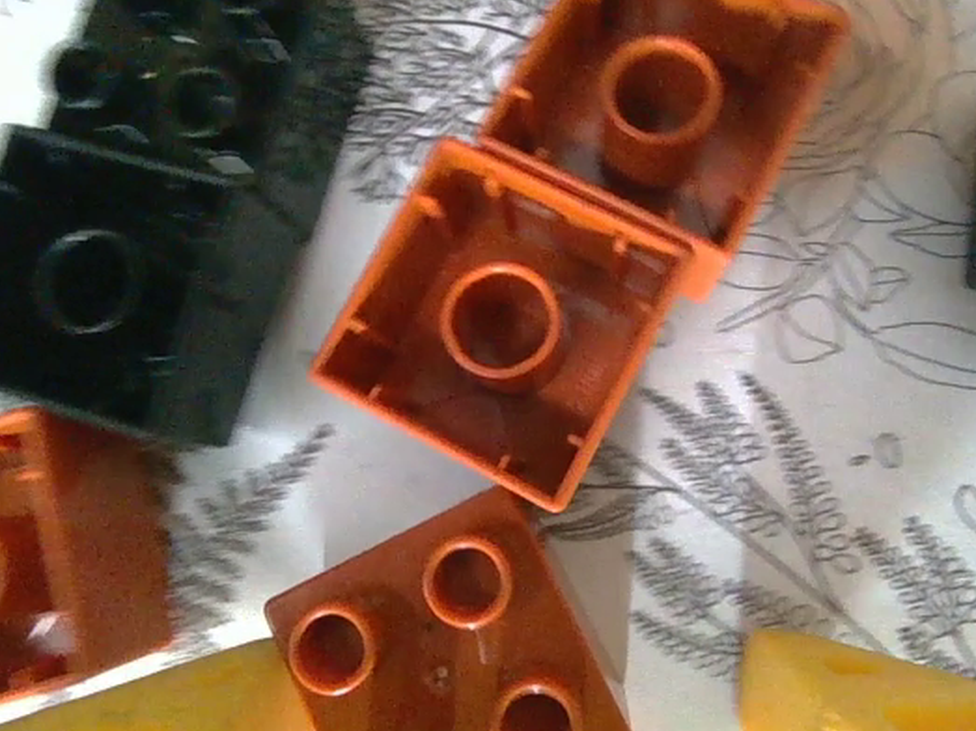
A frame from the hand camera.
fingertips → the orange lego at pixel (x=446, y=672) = 1.5 centimeters.
